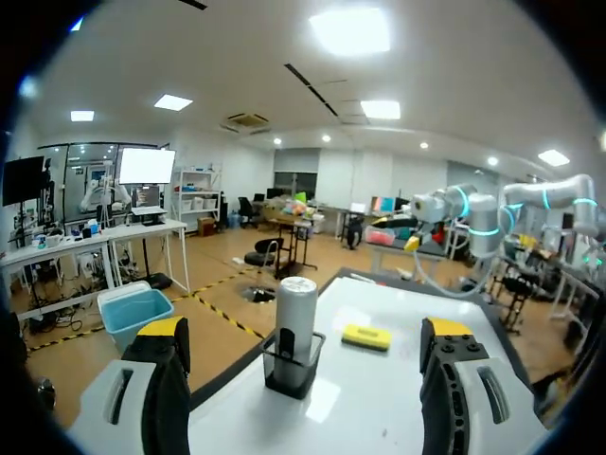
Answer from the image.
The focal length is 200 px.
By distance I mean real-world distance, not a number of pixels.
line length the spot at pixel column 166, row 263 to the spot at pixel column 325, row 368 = 7.9 feet.
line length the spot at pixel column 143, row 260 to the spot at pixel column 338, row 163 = 16.3 feet.
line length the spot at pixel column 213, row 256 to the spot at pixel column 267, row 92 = 8.9 feet.
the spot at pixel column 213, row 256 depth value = 9.7 feet.
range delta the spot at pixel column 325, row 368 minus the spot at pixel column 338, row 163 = -15.7 feet.
